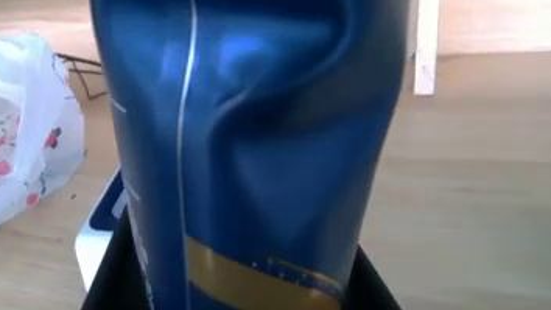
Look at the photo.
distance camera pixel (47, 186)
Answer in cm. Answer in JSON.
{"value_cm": 46.7}
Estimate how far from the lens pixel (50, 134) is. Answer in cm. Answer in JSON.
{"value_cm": 48.0}
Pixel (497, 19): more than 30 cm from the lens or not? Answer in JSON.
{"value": true}
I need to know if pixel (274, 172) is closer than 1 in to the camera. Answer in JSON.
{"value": false}
